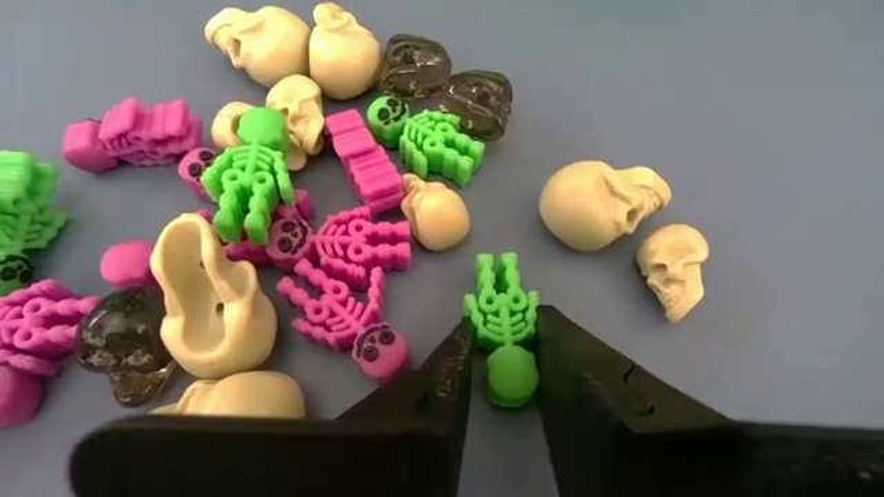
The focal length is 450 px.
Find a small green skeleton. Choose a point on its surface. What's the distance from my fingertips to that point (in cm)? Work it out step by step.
Where the fingertips would meet: at (487, 331), depth ≈ 11.0 cm
Small green skeleton: at (246, 180), depth ≈ 10.2 cm
Ahead = object depth − fingertip depth = 10.2 − 11.0 = -0.8 cm
Right of the fingertips ≈ -5.6 cm
Down from the fingertips ≈ -3.6 cm
Distance = √(ahead² + right² + down²) = √((-0.8)² + (-5.6)² + (-3.6)²) = 6.7 cm
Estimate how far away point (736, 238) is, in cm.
12.3
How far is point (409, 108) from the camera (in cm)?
13.2
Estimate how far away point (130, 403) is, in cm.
9.4
